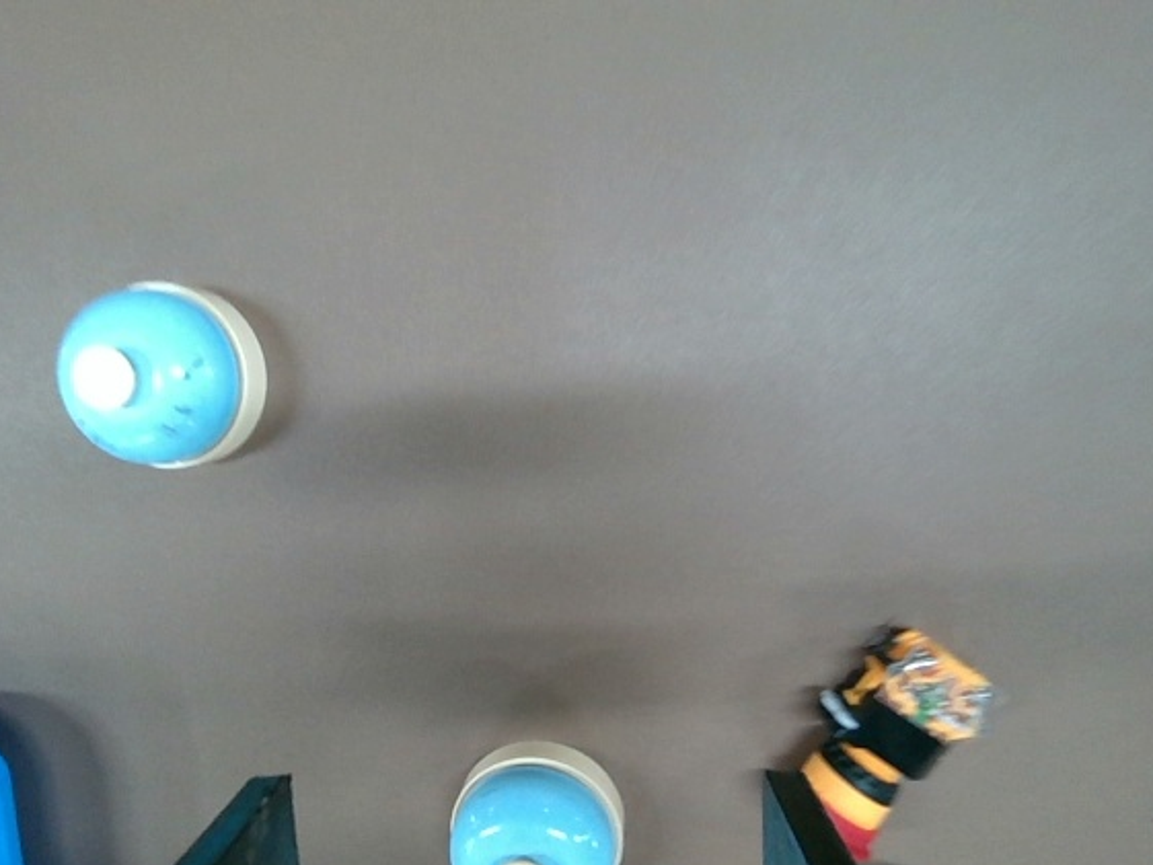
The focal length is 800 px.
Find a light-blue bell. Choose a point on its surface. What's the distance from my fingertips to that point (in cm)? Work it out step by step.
Where the fingertips would meet: pixel (527, 785), depth ≈ 16.4 cm
Light-blue bell: pixel (537, 816), depth ≈ 26.6 cm
Forward = object depth − fingertip depth = 26.6 − 16.4 = 10.2 cm
Right of the fingertips ≈ -0.4 cm
Down from the fingertips ≈ 4.8 cm
Straight-line distance = √(forward² + right² + down²) = √(10.2² + (-0.4)² + 4.8²) = 11.3 cm
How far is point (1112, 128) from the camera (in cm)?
24.1
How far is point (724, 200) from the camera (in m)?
0.256
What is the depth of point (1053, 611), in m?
0.267
